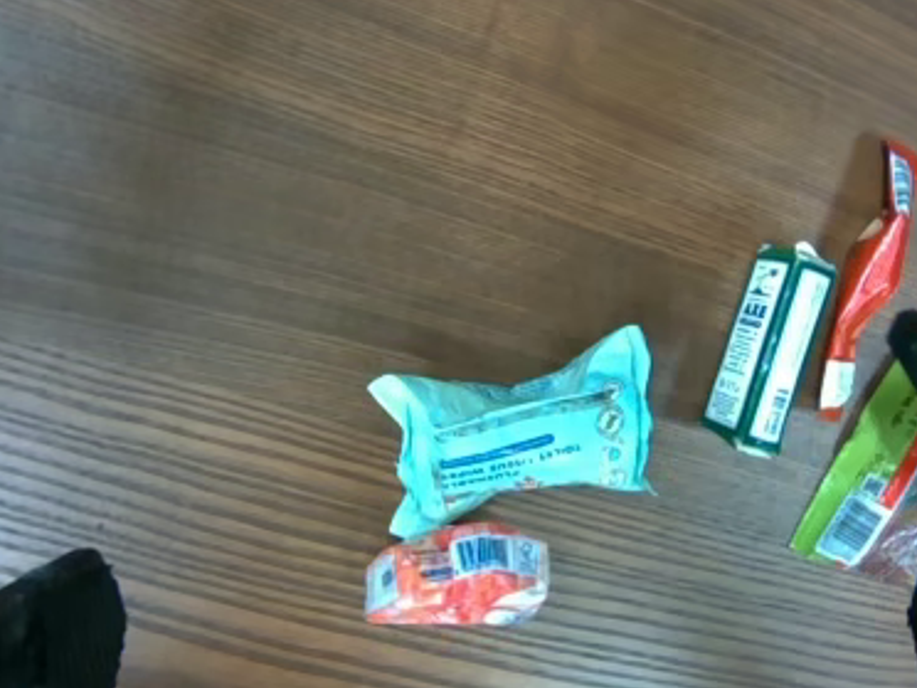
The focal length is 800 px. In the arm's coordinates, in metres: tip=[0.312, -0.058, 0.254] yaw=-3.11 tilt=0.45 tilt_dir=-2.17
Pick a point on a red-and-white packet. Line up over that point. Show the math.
Red-and-white packet: at (873, 270)
Where the gripper would land: (354, 327)
Gap right in the image ≈ 0.253 m
Gap up in the image ≈ 0.026 m
Image right, in the arm's axes = (cos(yaw), sin(yaw)) = (cos(-3.11), sin(-3.11)) = (-1.000, -0.032)
Image up, in the arm's axes = (-sin(yaw), cos(yaw)) = (0.032, -1.000)
Move = gap right × image right + gap up × image up = 0.253 × (-1.000, -0.032) + 0.026 × (0.032, -1.000) = (-0.252, -0.034) m
New position = tip + move = (0.312, -0.058) + (-0.252, -0.034) = (0.060, -0.092) m
Length of the move = √((-0.252)² + (-0.034)²) = 0.254 m
Lined up before the move (within 0.02 m)? 0.254 ≥ 0.02, so no
